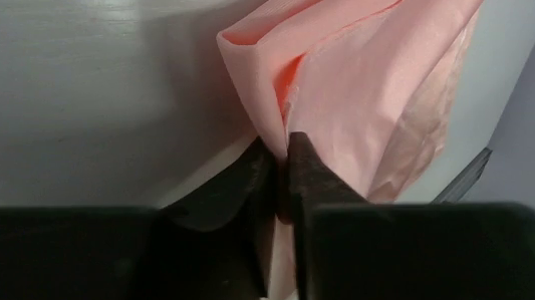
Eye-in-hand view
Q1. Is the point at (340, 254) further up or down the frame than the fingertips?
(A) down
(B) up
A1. (A) down

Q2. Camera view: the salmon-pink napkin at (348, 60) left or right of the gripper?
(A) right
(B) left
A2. (A) right

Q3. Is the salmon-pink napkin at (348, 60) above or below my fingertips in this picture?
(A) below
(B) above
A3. (B) above

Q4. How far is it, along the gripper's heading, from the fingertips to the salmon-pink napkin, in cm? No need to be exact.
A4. 4 cm.

